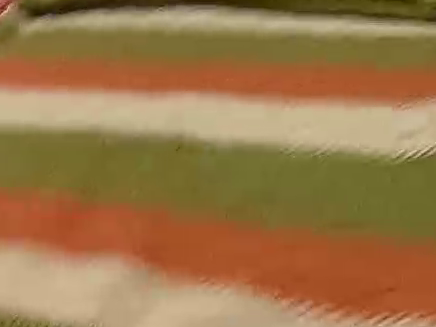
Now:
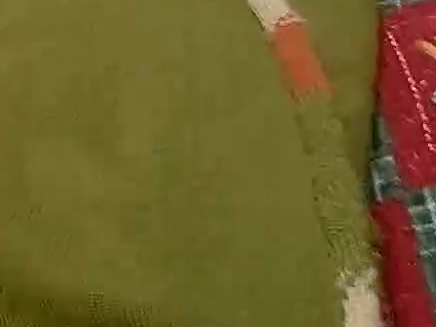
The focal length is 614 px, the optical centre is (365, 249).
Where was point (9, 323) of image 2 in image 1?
[392, 8]
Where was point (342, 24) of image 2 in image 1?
out of view
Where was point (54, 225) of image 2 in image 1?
out of view
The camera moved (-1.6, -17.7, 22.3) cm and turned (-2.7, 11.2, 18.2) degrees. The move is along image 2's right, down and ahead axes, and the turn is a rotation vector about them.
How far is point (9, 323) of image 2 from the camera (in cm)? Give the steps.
Match in image 1: (392, 8)
Lens distortion: too large to triangulate
Depth ≈ 13.4 cm
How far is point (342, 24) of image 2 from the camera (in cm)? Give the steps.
Match in image 1: out of view, so can't triangulate
Depth ≈ 20.6 cm
